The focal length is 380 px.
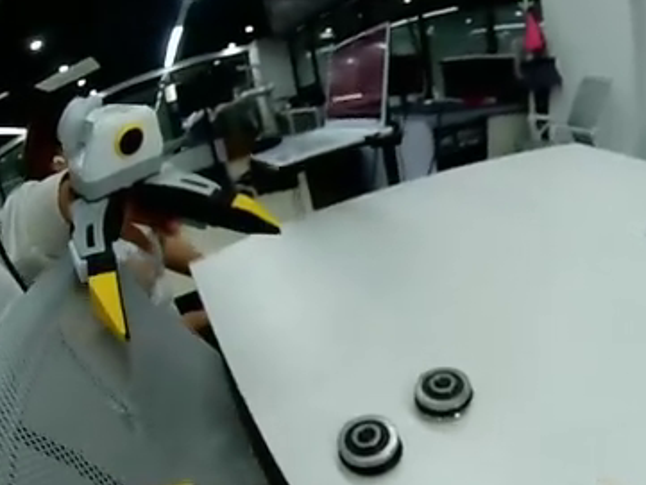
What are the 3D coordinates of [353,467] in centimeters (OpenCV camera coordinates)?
(1.5, 14.8, 21.8)

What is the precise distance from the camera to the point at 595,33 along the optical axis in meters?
1.508

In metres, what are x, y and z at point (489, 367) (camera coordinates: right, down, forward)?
(0.132, 0.099, 0.270)

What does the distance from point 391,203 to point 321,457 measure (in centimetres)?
49.3

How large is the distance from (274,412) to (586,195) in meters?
0.594

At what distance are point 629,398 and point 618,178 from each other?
598 mm

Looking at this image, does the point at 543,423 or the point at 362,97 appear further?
the point at 362,97

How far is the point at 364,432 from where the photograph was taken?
232 millimetres

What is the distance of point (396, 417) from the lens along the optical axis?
0.251 metres

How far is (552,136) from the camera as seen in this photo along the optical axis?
2016mm

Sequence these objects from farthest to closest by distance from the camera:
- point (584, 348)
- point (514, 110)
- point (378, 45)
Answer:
point (514, 110) > point (378, 45) > point (584, 348)

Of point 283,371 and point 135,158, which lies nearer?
point 135,158

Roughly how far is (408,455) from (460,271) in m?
0.240

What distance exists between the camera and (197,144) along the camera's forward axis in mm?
3473

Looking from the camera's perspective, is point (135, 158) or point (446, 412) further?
point (135, 158)

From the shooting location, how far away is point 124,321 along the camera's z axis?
20.7 cm

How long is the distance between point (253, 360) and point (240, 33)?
483.1 centimetres

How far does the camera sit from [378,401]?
0.883 ft

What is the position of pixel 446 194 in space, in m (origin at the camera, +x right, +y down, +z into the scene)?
(0.215, -0.090, 0.645)

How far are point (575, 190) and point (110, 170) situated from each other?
67.8 centimetres

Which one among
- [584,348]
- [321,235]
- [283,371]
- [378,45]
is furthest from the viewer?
[378,45]

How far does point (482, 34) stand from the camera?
9.707ft

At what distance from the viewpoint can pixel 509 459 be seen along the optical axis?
193mm
